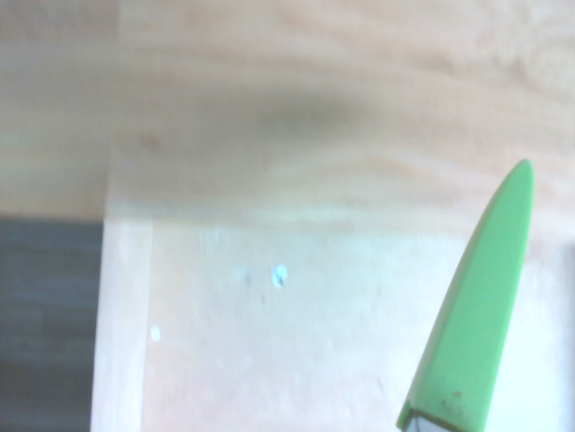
[INFO] the spot at pixel column 428, row 214 distance from lens: 11.7 inches.
[INFO] 3D dist the spot at pixel column 101, row 84 to the spot at pixel column 561, row 357: 17.1 inches.
[INFO] sensor-to-spot at pixel column 34, row 170 distance: 11.8 inches.
[INFO] depth of the spot at pixel column 395, row 415: 19.0 inches.
[INFO] less depth (the spot at pixel column 561, row 357 vs the spot at pixel column 313, row 57): The spot at pixel column 313, row 57.
